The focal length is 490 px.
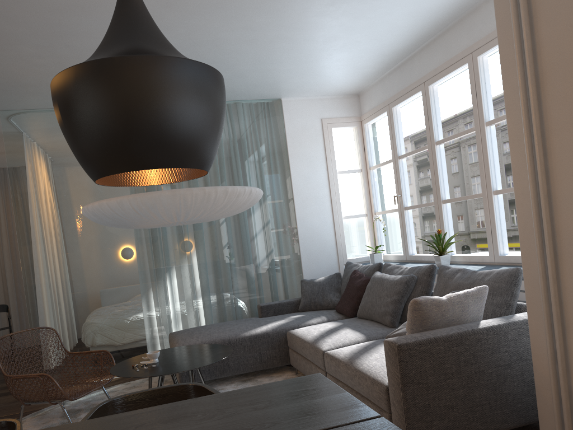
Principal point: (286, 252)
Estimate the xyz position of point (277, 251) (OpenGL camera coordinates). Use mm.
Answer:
(-104, 13, -5569)

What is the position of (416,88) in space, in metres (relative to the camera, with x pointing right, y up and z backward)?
(1.22, 1.53, -4.65)

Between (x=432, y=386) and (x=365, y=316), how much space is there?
1795 millimetres

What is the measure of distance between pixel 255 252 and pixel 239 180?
2.66 feet

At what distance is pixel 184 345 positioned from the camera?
4.23 meters

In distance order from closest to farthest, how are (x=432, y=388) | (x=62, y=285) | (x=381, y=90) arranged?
(x=432, y=388) → (x=62, y=285) → (x=381, y=90)

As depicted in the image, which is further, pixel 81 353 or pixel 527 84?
pixel 81 353

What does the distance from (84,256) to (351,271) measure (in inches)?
107

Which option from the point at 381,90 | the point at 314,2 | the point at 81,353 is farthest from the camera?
the point at 381,90

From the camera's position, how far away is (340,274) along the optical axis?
521 cm

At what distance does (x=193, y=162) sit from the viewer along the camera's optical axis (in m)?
1.15

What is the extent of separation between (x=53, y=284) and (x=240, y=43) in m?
2.96

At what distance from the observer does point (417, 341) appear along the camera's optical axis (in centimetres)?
242

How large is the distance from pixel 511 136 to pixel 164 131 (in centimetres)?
178

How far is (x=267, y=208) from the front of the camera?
5.54 m

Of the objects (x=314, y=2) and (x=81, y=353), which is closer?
(x=314, y=2)

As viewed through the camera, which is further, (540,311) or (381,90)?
(381,90)

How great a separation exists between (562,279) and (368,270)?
266cm

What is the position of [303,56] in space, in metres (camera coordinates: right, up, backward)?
(0.15, 1.73, -4.36)

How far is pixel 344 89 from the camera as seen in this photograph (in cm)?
556

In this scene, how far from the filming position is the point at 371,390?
2.71 m

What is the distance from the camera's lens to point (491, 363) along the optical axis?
2.52m

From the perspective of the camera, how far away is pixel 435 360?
2.44 m
